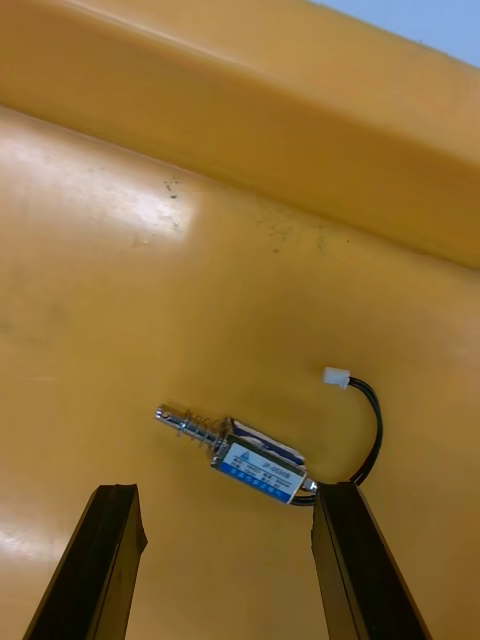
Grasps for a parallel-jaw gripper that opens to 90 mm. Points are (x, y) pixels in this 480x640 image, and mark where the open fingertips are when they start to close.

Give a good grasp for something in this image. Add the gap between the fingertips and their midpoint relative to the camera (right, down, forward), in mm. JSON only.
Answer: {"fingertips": [[205, 483], [254, 394]], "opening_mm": 36, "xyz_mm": [0, 45, 136]}

